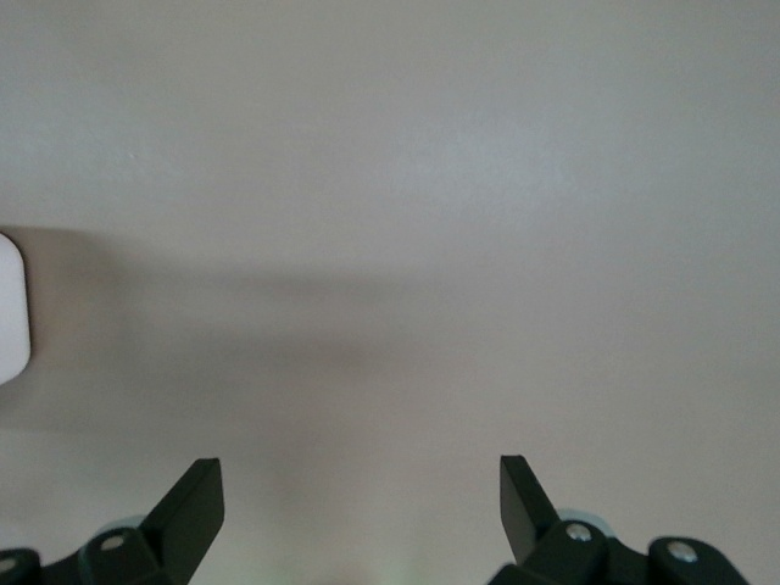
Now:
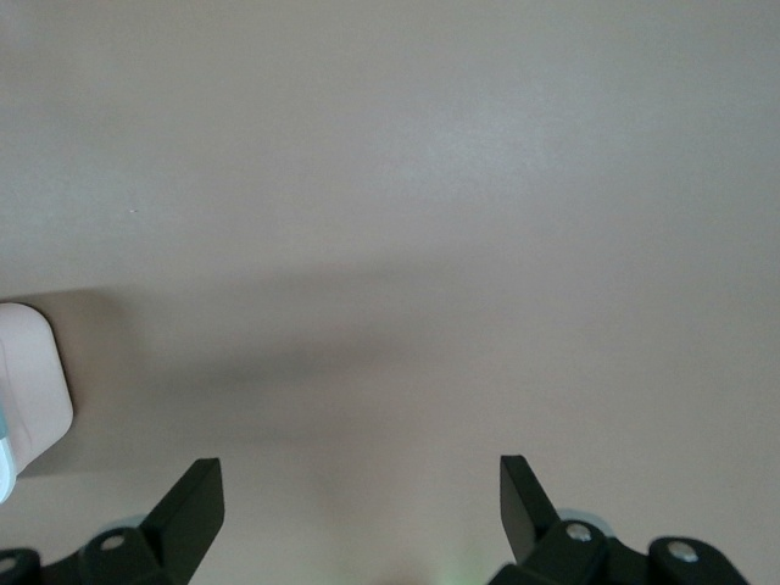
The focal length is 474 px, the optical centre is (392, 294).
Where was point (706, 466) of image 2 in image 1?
[669, 516]
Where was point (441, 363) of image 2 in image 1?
[422, 368]
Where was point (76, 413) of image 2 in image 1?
[33, 356]
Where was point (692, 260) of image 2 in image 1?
[690, 307]
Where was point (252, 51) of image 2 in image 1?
[287, 16]
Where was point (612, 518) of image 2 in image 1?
hidden
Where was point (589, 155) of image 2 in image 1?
[607, 183]
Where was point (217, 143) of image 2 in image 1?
[233, 102]
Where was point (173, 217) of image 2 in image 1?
[174, 170]
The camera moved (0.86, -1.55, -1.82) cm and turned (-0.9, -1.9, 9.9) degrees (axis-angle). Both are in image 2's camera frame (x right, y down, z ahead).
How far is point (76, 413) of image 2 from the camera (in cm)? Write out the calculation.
Same point in image 1: (33, 356)
Lens distortion: small
With the camera's turn undone = (33, 356) rotated by (0.9, 1.9, -9.9) degrees = (73, 405)
Shift in y = 405 - 413 = -8 px, too small to triangulate
Estimated depth ≈ 64.6 cm
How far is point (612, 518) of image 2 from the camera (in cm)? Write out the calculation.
Same point in image 1: hidden, so can't triangulate
Estimated depth ≈ 63.7 cm
